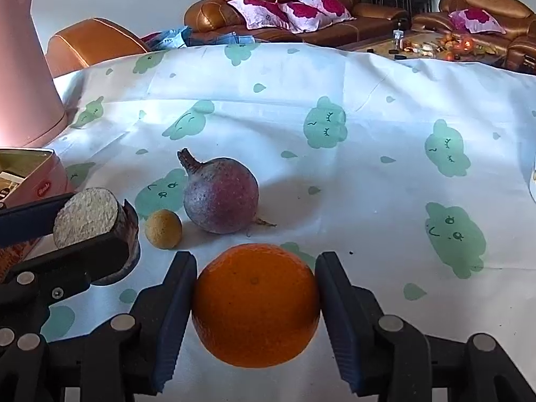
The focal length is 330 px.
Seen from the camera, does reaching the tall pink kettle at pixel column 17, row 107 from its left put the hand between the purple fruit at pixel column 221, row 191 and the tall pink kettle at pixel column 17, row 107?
no
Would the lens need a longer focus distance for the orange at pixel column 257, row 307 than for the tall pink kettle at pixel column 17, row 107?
no
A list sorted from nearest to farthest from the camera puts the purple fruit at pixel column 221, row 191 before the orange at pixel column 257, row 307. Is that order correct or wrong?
wrong
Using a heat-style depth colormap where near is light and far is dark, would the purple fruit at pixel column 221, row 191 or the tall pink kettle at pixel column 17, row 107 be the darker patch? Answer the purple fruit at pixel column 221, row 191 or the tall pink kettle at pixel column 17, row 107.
the tall pink kettle
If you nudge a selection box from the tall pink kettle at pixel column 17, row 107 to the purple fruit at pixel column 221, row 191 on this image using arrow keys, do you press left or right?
right
